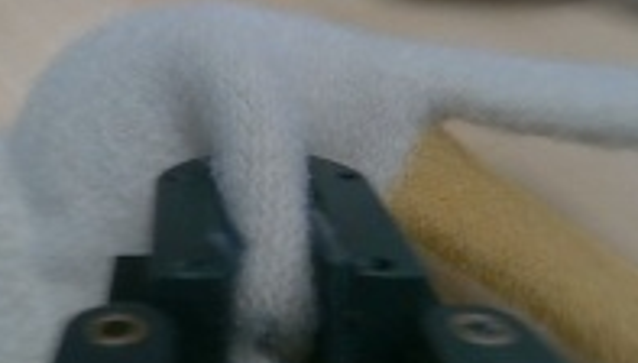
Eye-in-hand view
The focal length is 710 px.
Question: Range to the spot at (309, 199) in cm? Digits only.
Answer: 9.7

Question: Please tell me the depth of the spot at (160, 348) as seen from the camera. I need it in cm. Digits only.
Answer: 6.6

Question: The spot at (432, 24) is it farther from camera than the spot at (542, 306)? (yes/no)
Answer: yes

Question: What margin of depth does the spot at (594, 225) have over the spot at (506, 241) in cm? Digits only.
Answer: 3.4

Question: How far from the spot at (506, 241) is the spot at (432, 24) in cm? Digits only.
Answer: 7.9

